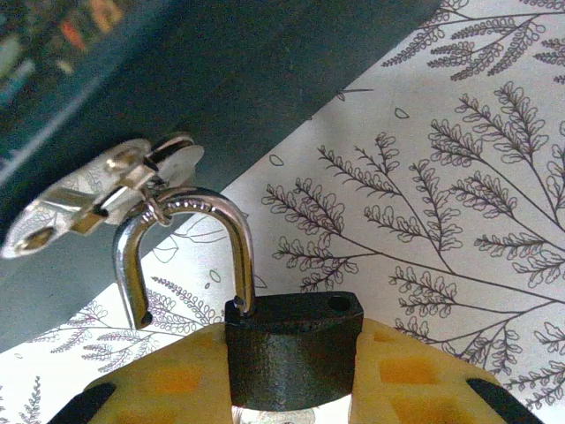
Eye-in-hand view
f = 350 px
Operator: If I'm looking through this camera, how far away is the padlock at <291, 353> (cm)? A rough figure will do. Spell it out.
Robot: eight centimetres
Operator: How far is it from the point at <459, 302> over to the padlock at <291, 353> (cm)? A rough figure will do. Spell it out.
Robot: five centimetres
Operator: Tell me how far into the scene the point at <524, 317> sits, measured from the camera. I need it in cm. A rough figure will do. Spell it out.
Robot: nine centimetres
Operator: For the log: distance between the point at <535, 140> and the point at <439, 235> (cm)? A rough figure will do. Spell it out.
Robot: four centimetres
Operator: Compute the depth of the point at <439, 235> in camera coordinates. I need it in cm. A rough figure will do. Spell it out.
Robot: ten centimetres
